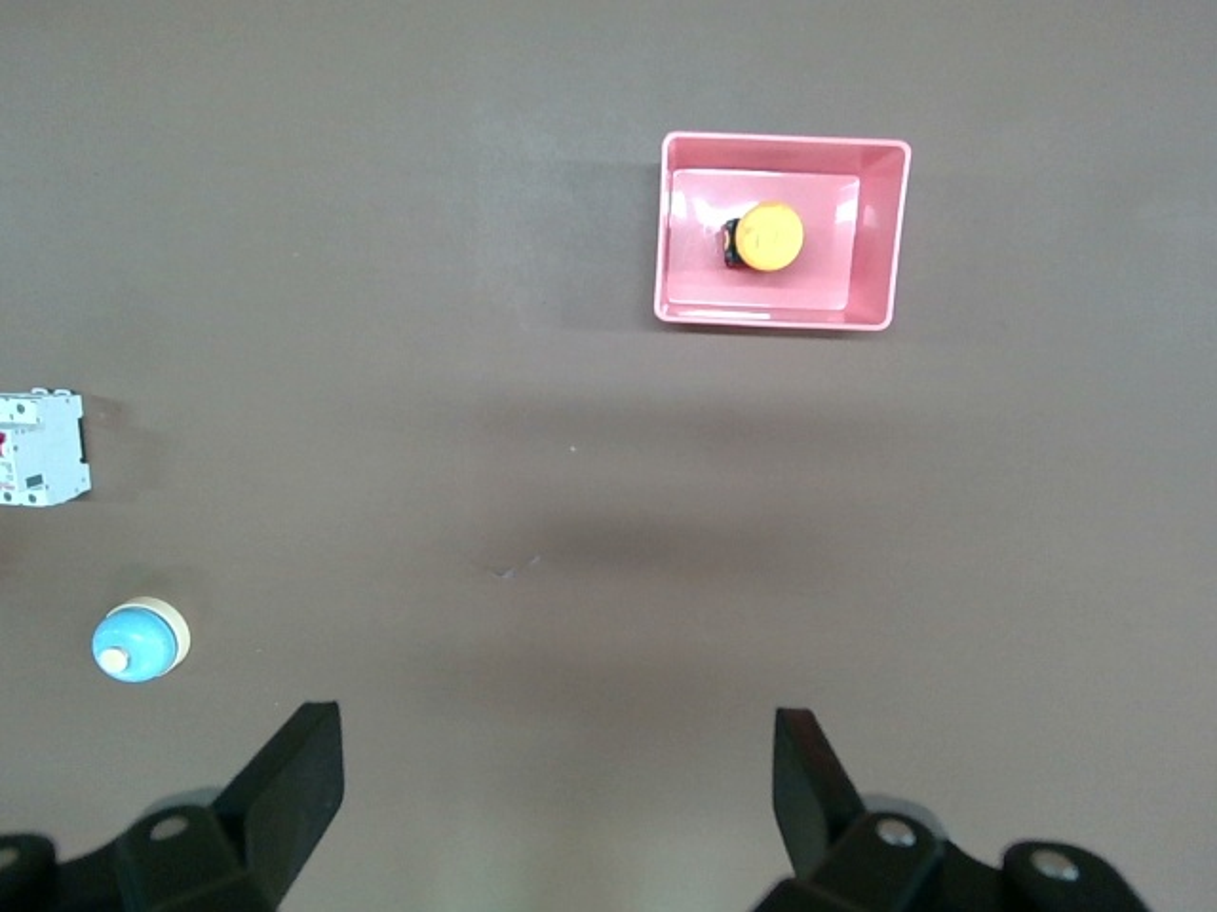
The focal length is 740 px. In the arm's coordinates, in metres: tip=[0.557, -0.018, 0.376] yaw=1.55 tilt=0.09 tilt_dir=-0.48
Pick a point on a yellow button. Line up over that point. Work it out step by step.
Yellow button: pixel (767, 232)
Where the gripper would land: (614, 438)
Error right in the picture ~ 0.092 m
Error up in the picture ~ 0.135 m
Picture right, in the arm's axes = (cos(yaw), sin(yaw)) = (cos(1.55), sin(1.55)) = (0.021, 1.000)
Picture up, in the arm's axes = (-sin(yaw), cos(yaw)) = (-1.000, 0.021)
Move = error right * picture right + error up * picture up = 0.092 * (0.021, 1.000) + 0.135 * (-1.000, 0.021) = (-0.133, 0.095) m
Goal = tip + move = (0.557, -0.018) + (-0.133, 0.095) = (0.424, 0.077) m
Distance to move = sqrt((-0.133)**2 + 0.095**2) = 0.163 m
Lined up before moving (within 0.02 m)? 0.163 >= 0.02, so no
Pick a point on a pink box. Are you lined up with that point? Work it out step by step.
Pink box: pixel (843, 185)
Where the gripper would land: (614, 438)
Error right in the picture ~ 0.155 m
Error up in the picture ~ 0.173 m
Picture right, in the arm's axes = (cos(yaw), sin(yaw)) = (cos(1.55), sin(1.55)) = (0.021, 1.000)
Picture up, in the arm's axes = (-sin(yaw), cos(yaw)) = (-1.000, 0.021)
Move = error right * picture right + error up * picture up = 0.155 * (0.021, 1.000) + 0.173 * (-1.000, 0.021) = (-0.170, 0.159) m
Goal = tip + move = (0.557, -0.018) + (-0.170, 0.159) = (0.387, 0.141) m
Distance to move = sqrt((-0.170)**2 + 0.159**2) = 0.233 m
Lined up (within 0.02 m)? 0.233 >= 0.02, so no
